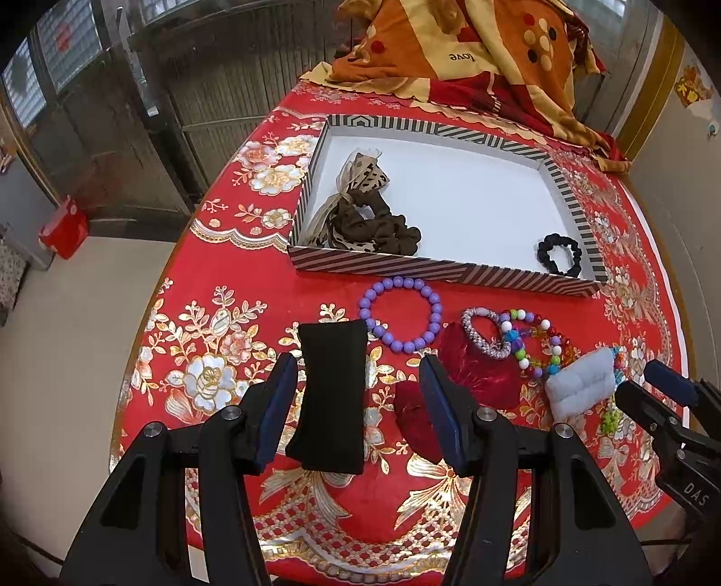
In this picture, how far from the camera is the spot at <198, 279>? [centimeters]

Around 23.8 cm

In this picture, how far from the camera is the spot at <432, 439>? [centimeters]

Around 17.5 cm

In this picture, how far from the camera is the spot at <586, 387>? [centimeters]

Around 16.8 cm

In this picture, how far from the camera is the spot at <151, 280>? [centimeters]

Around 116.8 cm

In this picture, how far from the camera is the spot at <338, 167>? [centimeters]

Around 31.0 cm

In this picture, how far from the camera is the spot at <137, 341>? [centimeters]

Around 20.5 cm

